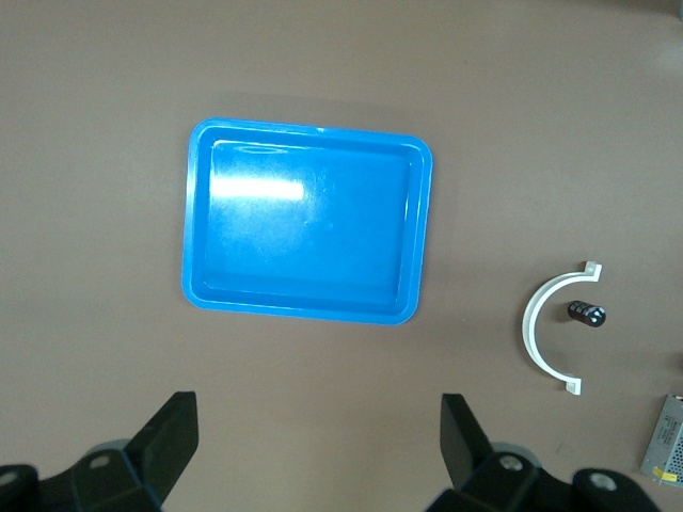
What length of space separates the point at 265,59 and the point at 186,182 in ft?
0.68

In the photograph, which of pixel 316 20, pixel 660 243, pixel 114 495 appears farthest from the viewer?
pixel 660 243

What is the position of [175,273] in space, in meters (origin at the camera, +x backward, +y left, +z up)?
(-0.603, 0.247, -0.019)

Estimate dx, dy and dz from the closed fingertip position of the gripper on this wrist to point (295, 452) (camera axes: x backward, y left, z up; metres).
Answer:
(-0.469, 0.066, -0.234)

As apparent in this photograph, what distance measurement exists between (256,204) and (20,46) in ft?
1.26

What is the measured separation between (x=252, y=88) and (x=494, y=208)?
38.7 centimetres

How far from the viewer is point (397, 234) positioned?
0.60 m

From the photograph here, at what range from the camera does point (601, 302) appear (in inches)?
24.38

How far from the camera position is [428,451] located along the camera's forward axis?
63.8 cm

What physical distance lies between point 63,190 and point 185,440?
0.59 meters

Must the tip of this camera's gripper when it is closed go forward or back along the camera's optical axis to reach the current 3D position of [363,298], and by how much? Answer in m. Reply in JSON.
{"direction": "forward", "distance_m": 0.446}

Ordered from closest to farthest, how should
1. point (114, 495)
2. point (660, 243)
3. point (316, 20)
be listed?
point (114, 495) < point (316, 20) < point (660, 243)

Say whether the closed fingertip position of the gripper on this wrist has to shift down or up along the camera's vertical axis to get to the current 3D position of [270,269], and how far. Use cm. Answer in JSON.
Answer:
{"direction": "up", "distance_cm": 5.0}

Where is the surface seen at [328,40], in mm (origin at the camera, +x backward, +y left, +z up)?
(-574, 23, 308)

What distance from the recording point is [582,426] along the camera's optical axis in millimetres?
639

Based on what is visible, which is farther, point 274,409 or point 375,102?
point 274,409

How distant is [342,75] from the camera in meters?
0.58

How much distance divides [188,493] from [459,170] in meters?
0.64

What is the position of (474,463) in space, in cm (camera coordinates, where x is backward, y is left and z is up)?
(-11.3, -3.6, -5.6)

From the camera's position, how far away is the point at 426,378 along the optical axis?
0.63m

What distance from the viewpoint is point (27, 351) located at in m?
0.61

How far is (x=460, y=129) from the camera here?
0.59 m

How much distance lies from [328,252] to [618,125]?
1.506 feet

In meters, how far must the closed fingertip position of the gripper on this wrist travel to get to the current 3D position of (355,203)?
0.46

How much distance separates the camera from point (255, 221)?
596mm

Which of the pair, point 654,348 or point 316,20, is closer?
point 316,20

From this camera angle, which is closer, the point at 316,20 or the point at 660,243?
the point at 316,20
